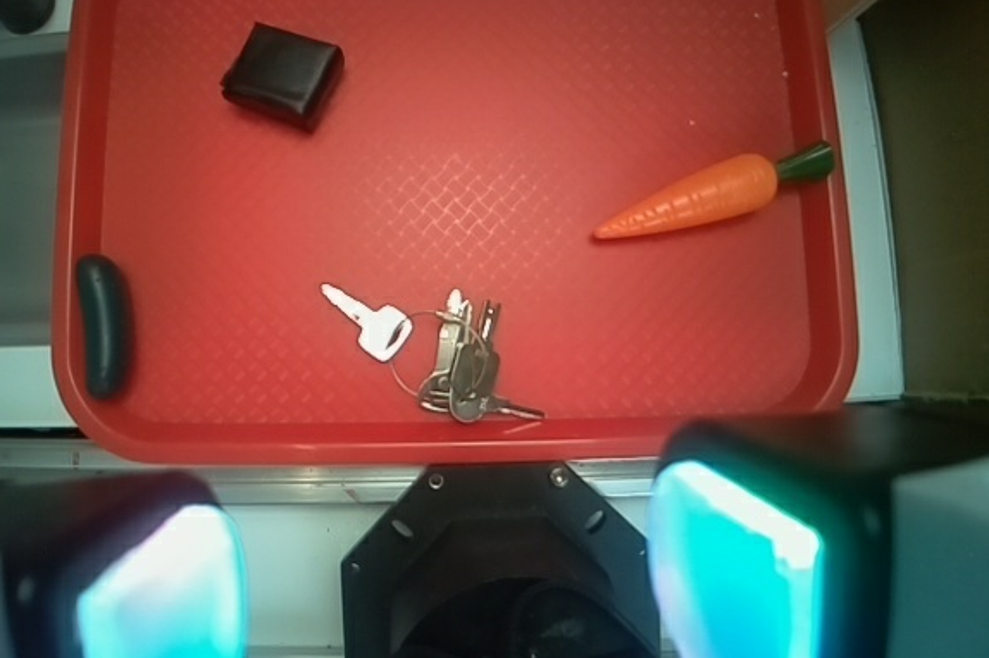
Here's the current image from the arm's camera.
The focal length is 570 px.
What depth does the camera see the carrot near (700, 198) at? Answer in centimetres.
28
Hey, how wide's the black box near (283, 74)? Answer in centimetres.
5
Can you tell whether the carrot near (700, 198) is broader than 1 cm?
Yes.
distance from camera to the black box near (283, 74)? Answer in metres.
0.28
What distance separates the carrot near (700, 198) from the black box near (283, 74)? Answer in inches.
9
